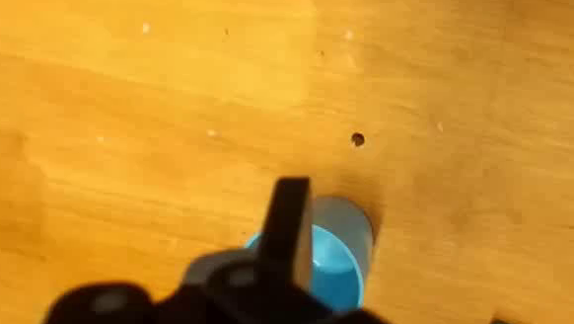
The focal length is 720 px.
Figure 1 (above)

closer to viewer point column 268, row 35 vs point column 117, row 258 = point column 268, row 35
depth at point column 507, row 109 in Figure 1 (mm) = 439
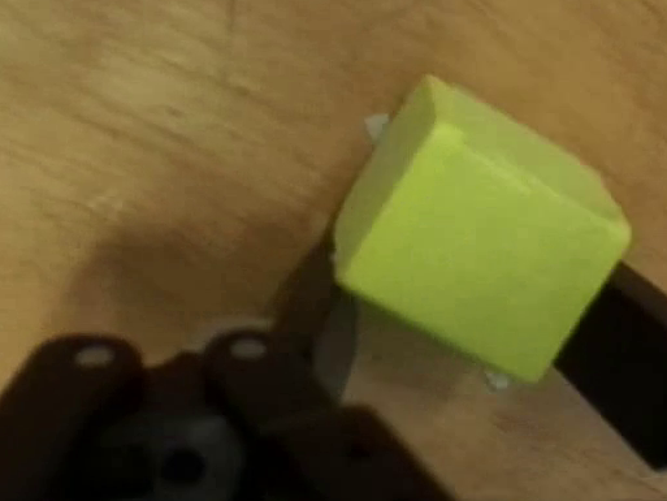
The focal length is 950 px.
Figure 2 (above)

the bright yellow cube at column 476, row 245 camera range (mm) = 138
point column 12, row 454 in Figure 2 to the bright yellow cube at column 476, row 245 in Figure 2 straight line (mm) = 70
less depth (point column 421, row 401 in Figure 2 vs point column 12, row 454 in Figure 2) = point column 12, row 454 in Figure 2
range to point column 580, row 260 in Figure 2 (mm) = 139
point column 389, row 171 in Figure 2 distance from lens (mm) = 144
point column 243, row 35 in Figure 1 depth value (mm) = 487
